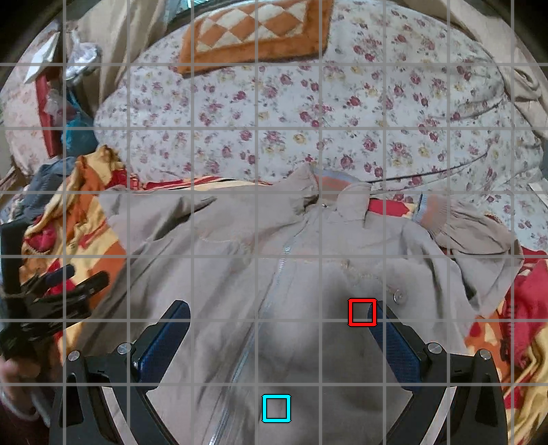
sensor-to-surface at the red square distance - 0.177 metres.
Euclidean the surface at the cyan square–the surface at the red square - 0.115 metres.
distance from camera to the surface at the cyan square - 0.131 metres.
